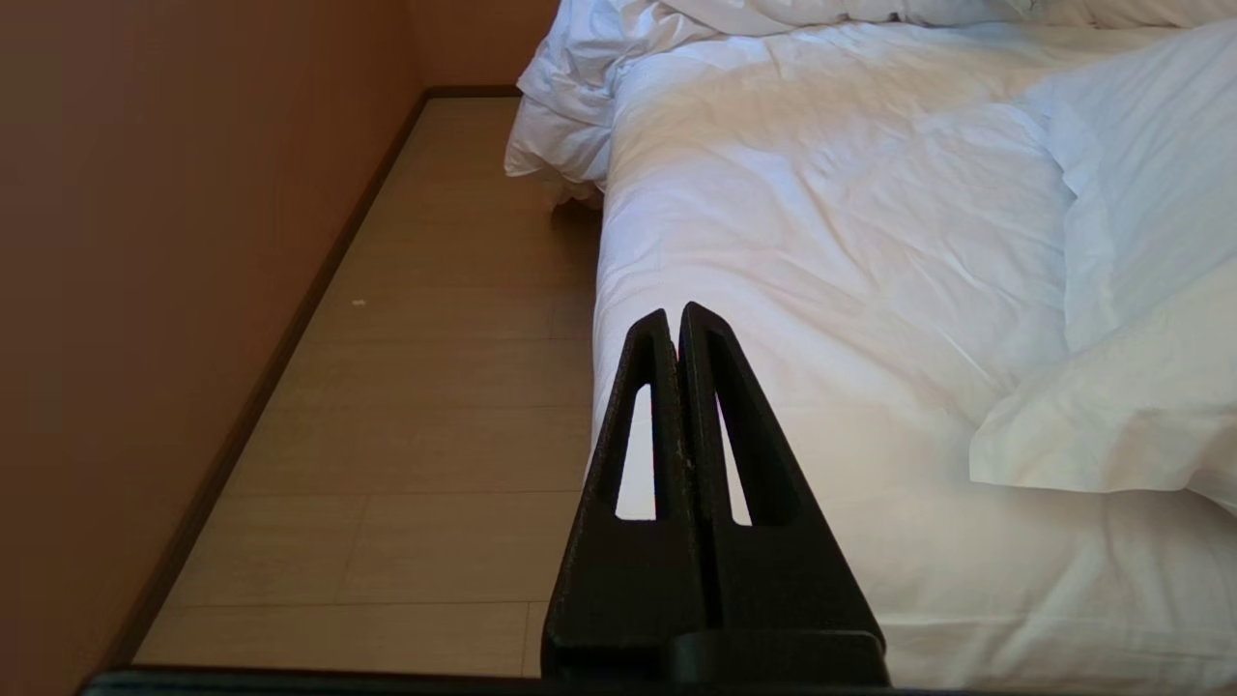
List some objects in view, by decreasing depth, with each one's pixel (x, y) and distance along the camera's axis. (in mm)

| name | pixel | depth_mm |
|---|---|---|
| bed with white sheet | [876, 213] | 671 |
| white pillow | [1145, 141] | 566 |

